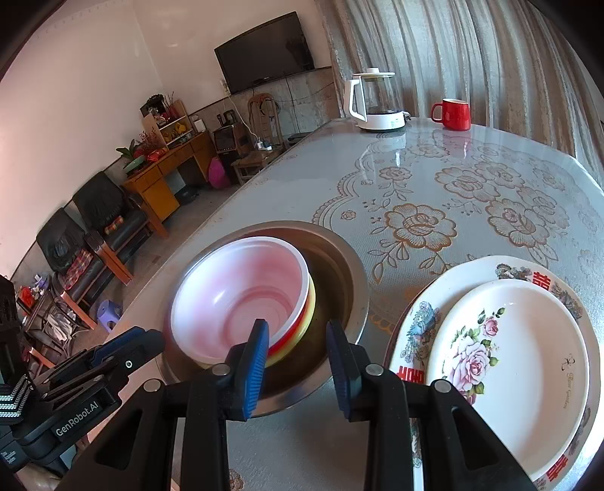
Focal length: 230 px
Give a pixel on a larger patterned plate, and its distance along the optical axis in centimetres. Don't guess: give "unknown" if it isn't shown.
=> <423, 325>, 13.0 cm
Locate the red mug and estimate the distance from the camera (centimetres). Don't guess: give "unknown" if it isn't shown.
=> <453, 113>, 42.1 cm
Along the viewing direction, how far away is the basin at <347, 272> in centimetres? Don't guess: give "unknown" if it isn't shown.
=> 16.2 cm.
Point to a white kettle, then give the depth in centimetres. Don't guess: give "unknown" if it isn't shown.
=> <374, 100>, 45.7 cm
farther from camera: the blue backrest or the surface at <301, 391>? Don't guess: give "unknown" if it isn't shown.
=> unknown
